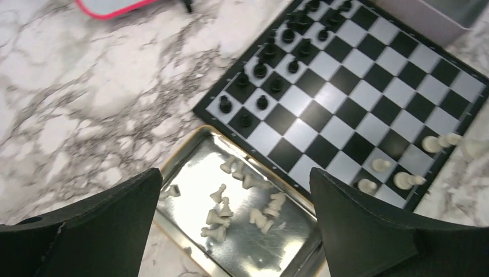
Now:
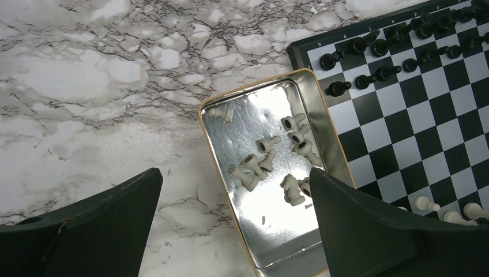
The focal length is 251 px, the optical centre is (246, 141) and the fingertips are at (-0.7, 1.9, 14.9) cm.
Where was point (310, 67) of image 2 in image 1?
[215, 118]
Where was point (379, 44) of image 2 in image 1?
[256, 69]
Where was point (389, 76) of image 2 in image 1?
[281, 85]
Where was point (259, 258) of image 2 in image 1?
out of view
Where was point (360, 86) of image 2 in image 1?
[262, 107]
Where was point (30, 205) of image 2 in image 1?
out of view
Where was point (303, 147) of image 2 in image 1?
[245, 181]
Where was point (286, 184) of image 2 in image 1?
[251, 218]
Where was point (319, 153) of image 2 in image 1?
[265, 176]
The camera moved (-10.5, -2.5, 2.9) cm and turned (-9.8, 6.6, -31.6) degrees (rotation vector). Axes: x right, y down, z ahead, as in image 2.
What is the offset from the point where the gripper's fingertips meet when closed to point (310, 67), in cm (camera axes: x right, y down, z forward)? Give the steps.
Match in image 1: (215, 118)
Lens distortion: small
Without the rotation = (215, 118) rotated by (9.8, -6.6, 31.6) degrees = (215, 53)
Disparity in x = 215 − 310 = -95 px
Pixels from centre = 215 − 246 = -31 px
Depth = (focal length × move right − pixels from centre × move ahead) ÷ disparity = (251 × (-10.5) − (-31) × 2.9) ÷ (-95) = (-2635.5 − (-89.9)) ÷ (-95) = -2545.6 ÷ (-95) = 26.8 cm
Right of the camera = (x − centre x) × depth ÷ focal length = (310 − 246) × 26.8 ÷ 251 = 6.8 cm
Down from the camera = (y − centre y) × depth ÷ focal length = (67 − 141) × 26.8 ÷ 251 = -7.9 cm
Offset = (right, down, depth) − fingertips = (6.8, -7.9, 26.8) − (-0.7, 1.9, 14.9) = (7.5, -9.8, 11.9) cm
Would the fingertips close on that exact spot? no
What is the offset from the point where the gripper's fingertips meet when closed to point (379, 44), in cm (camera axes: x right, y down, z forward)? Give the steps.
Match in image 1: (256, 69)
Lens distortion: small
Without the rotation = (256, 69) rotated by (9.8, -6.6, 31.6) degrees = (279, 32)
Disparity in x = 279 − 379 = -100 px
Pixels from centre = 279 − 246 = 33 px
Depth = (focal length × move right − pixels from centre × move ahead) ÷ disparity = (251 × (-10.5) − 33 × 2.9) ÷ (-100) = (-2635.5 − 95.7) ÷ (-100) = -2731.2 ÷ (-100) = 27.3 cm
Right of the camera ≈ 14.6 cm
Down from the camera ≈ -10.8 cm
Offset = (right, down, depth) − fingertips = (14.6, -10.8, 27.3) − (-0.7, 1.9, 14.9) = (15.3, -12.7, 12.4) cm
Would the fingertips close on that exact spot? no
